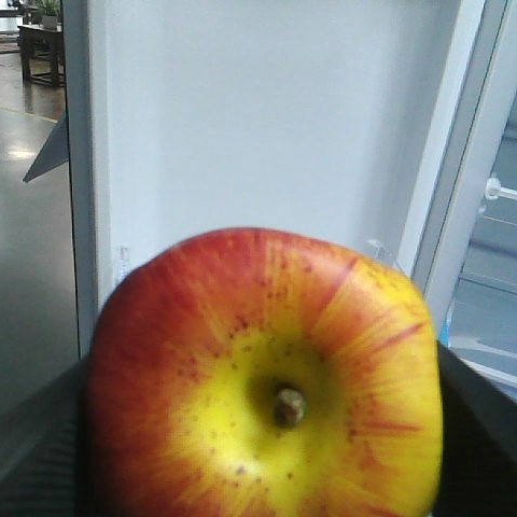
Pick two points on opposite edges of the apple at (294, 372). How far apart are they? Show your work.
Physical size ≈ 6.0 cm
Edge pixels: (86, 372), (438, 372)
Size in pixels = 438 − 86 = 352 px
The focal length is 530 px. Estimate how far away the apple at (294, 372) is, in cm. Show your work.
Distance from the camera = focal length × physical size / size in pixels = 530 × 6.0 / 352 = 9.0 cm
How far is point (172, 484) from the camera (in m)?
0.085
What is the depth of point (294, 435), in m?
0.088
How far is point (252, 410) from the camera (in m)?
0.089
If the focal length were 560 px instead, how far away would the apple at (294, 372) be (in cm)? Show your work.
Distance from the camera = focal length × physical size / size in pixels = 560 × 6.0 / 352 = 9.5 cm
